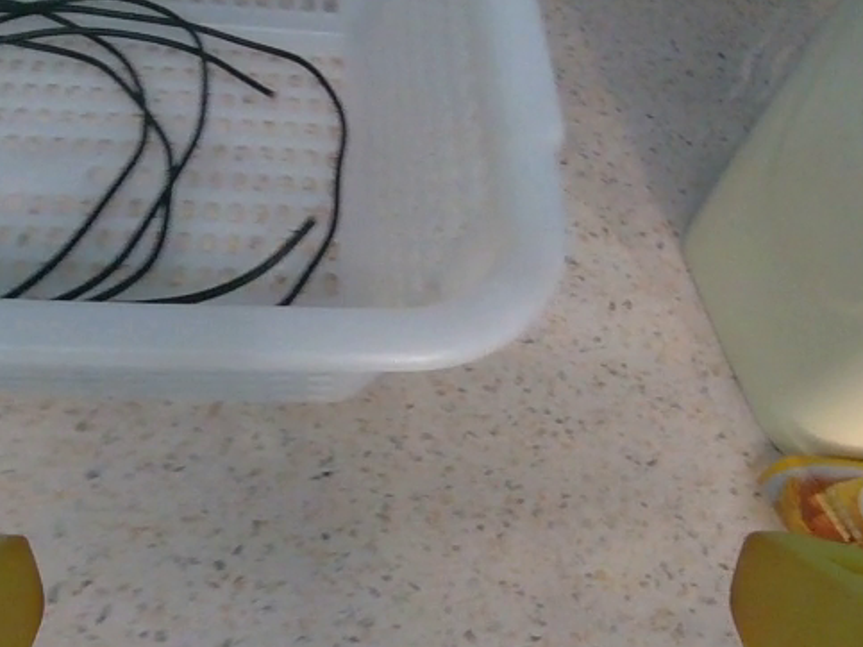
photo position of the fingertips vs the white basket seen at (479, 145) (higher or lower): Lower.
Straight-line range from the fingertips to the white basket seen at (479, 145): 12.4 cm.
